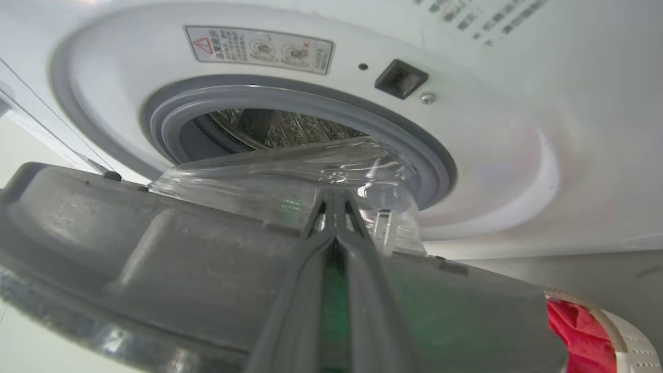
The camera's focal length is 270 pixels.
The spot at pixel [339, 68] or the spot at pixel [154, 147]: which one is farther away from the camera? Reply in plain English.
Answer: the spot at pixel [154, 147]
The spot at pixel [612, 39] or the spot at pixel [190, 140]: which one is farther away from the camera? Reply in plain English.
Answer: The spot at pixel [190, 140] is more distant.
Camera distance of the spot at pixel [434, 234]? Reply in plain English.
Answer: Around 433 mm.
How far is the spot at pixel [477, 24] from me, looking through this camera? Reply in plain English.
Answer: 92 mm or so.
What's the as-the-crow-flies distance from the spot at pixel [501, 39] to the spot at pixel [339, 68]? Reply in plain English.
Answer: Estimated: 78 mm.
